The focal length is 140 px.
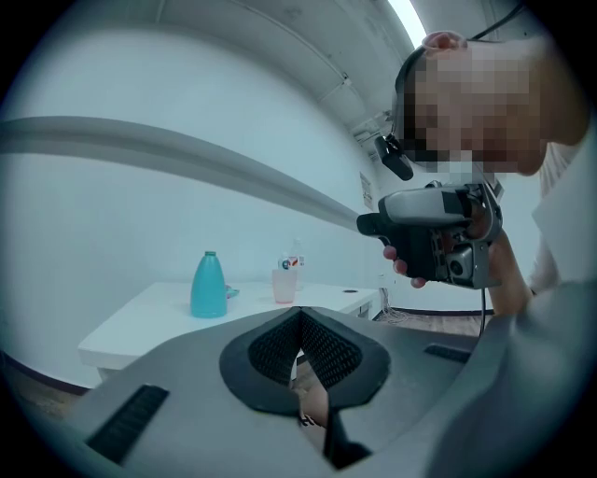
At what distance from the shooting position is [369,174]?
2347 mm

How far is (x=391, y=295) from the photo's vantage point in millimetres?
2107

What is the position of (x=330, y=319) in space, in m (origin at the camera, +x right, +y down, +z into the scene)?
(0.019, 0.051, 0.082)

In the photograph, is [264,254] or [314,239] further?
[314,239]

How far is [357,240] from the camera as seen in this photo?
1.87 m

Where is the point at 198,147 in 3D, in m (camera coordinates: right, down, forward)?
(-0.590, -0.532, 0.612)

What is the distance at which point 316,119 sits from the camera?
1.41m

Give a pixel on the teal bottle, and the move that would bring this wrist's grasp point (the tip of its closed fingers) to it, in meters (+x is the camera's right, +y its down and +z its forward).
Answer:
(209, 287), offset (-0.202, 0.046, 0.148)

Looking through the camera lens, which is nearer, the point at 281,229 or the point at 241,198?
the point at 241,198

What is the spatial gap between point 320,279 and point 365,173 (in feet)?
6.55

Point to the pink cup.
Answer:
(284, 285)

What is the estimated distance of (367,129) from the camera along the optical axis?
200.4 cm

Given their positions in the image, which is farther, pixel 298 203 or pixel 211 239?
pixel 298 203

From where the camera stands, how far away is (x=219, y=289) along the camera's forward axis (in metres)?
0.28

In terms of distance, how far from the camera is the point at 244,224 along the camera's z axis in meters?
0.87

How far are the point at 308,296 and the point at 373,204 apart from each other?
2248 mm

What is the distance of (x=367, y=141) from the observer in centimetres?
227.7

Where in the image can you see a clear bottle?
[297,257]

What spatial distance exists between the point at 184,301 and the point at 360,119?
3.03m

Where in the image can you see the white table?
[140,322]

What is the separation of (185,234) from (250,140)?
0.71 metres
